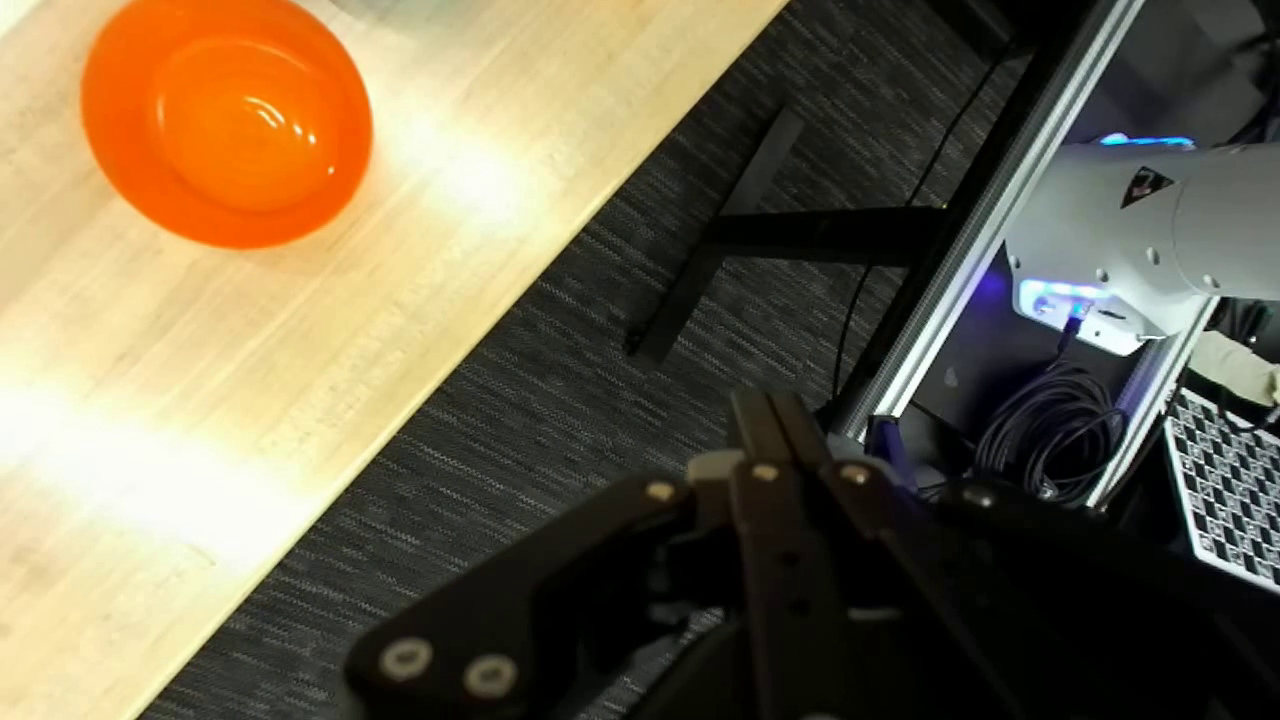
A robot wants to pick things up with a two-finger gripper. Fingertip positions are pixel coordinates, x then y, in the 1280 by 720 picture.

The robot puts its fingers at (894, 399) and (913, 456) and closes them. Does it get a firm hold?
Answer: No

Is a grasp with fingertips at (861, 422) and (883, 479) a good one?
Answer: No

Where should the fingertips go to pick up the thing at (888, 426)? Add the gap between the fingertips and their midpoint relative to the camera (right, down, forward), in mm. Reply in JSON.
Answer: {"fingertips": [[869, 404], [890, 462]], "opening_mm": 67, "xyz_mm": [205, 63, 630]}

